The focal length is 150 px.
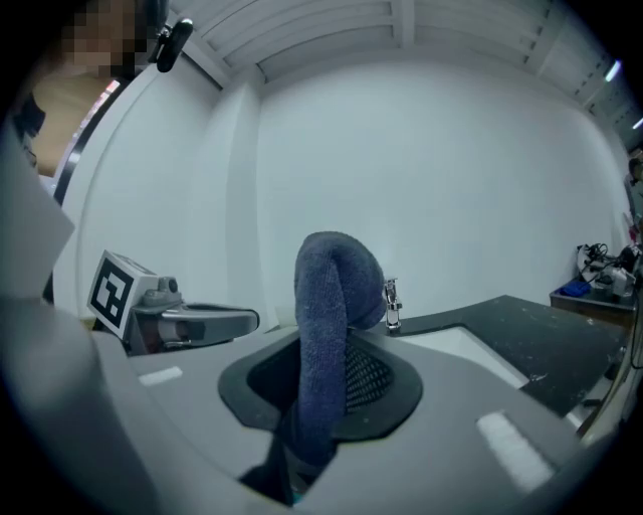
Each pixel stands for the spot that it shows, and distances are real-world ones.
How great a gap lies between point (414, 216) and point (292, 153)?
652 millimetres

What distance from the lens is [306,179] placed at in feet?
2.155

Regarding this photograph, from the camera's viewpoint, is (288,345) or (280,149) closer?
(288,345)

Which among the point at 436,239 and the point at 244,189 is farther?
the point at 244,189

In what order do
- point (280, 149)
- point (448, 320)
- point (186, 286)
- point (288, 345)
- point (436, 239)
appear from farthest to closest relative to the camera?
point (280, 149), point (186, 286), point (436, 239), point (448, 320), point (288, 345)

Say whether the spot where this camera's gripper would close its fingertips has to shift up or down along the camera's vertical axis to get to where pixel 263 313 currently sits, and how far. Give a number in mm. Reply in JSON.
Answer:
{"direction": "down", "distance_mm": 214}

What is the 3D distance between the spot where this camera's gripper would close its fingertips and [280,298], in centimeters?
59.7

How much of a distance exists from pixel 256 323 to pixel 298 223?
54.3 centimetres

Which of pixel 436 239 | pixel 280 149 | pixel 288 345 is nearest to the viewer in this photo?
pixel 288 345

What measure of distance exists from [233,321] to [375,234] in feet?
1.767

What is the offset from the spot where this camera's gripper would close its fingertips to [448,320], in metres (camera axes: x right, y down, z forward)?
(0.414, 0.159, 0.280)

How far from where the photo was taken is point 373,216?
56.9 cm

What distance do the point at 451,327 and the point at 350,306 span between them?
0.481m

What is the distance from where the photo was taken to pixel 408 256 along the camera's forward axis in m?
0.523

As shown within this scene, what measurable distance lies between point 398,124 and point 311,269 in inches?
33.93

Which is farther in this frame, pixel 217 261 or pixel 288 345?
pixel 217 261

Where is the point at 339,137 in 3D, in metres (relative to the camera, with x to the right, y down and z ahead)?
(0.078, -0.572, 0.626)

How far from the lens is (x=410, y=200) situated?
53.0cm

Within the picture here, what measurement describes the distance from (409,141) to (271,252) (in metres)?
0.816

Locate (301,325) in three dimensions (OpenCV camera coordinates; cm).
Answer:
(-1.3, 4.5, 9.1)

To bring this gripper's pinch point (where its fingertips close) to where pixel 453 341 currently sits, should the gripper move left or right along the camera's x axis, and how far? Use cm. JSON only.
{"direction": "right", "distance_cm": 35.4}

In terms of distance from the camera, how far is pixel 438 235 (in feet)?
1.614

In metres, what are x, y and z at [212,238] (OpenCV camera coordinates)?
(-0.444, -0.065, 0.530)

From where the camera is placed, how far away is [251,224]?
2.197 feet

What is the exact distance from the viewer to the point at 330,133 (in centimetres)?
64.0

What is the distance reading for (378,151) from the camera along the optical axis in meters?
0.573

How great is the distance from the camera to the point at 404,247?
530 mm
